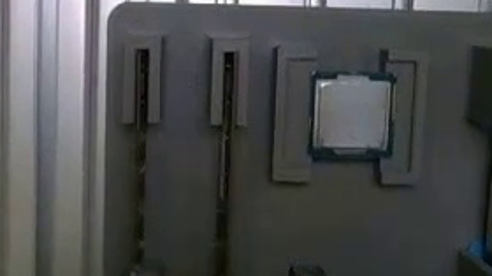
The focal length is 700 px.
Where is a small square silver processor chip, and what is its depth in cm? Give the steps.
Location: (352, 122)
Endpoints: (352, 74), (352, 159)
Size in the image = 159 - 74 = 85 px
True size ≈ 3.7 cm
Depth = focal length · true size / size in the image = 700 · 3.7 / 85 = 30.5 cm
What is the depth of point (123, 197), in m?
0.310
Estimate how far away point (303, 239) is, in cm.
31.2
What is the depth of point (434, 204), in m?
0.311
